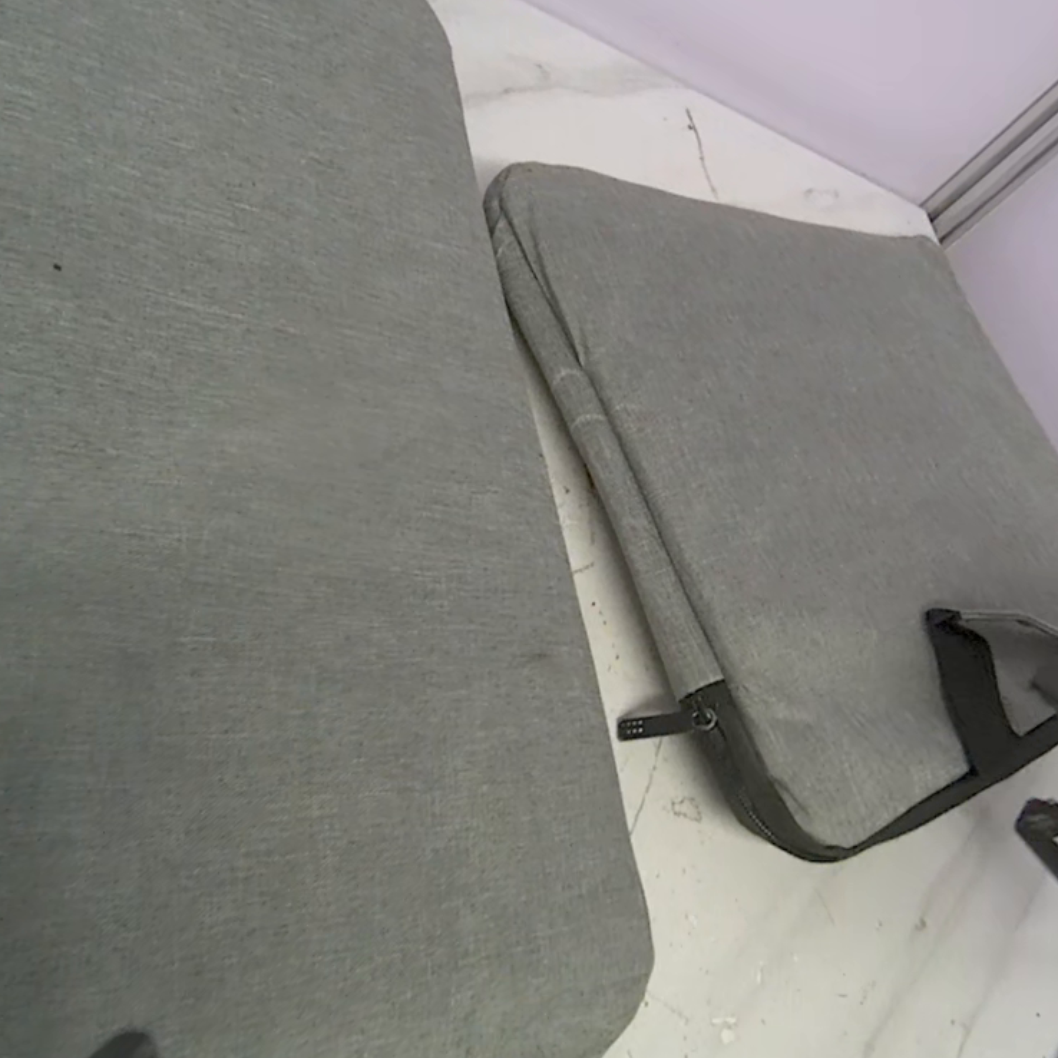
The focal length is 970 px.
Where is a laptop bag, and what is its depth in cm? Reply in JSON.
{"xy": [804, 470], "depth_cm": 44.2}
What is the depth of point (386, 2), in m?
0.39
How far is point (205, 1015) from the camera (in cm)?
20.3
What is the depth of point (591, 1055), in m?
0.26
